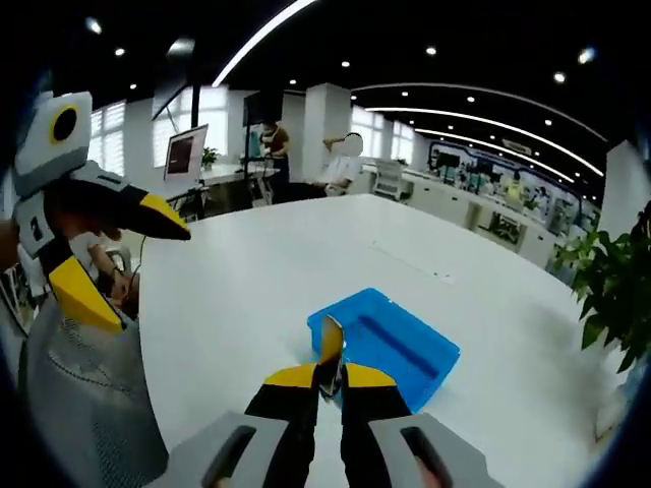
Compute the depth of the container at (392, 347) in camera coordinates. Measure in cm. 28.0
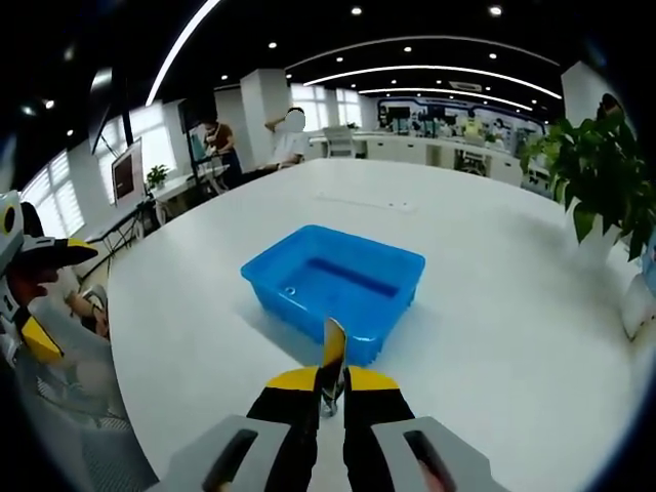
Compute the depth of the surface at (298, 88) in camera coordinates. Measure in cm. 369.6
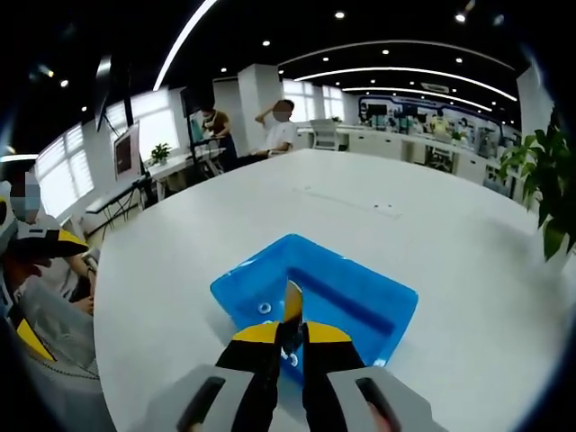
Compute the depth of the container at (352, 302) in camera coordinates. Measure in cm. 19.4
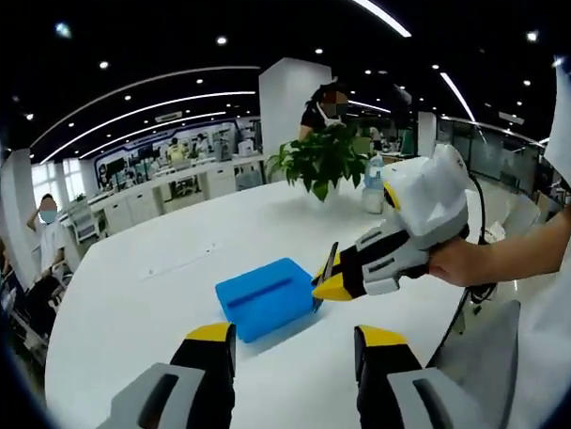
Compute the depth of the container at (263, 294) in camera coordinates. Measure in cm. 38.0
